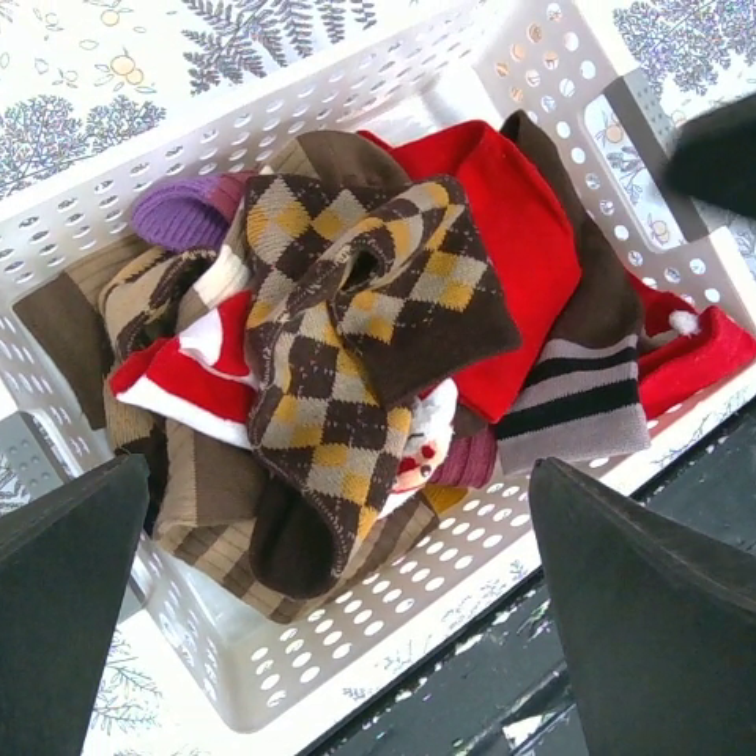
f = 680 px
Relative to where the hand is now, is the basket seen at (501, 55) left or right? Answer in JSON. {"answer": "right"}
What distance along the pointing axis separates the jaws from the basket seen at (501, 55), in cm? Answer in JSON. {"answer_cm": 26.8}
